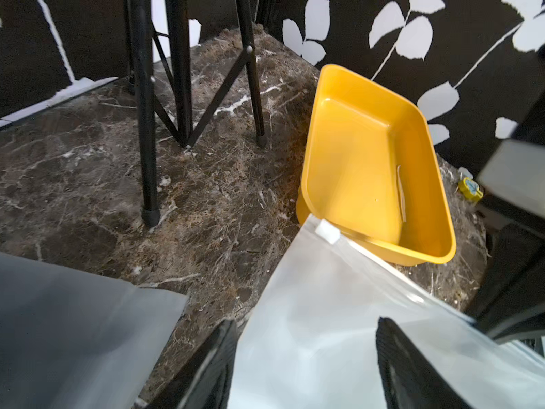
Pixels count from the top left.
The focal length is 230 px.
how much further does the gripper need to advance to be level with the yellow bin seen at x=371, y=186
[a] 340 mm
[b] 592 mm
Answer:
[a]
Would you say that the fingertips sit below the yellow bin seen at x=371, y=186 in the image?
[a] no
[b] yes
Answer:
[b]
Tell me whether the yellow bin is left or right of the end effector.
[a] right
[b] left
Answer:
[a]
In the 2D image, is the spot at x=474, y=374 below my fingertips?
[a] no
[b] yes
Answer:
[b]
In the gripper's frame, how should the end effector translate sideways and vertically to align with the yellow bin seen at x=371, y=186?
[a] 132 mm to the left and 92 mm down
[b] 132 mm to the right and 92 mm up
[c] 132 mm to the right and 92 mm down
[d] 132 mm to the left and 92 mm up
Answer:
[c]
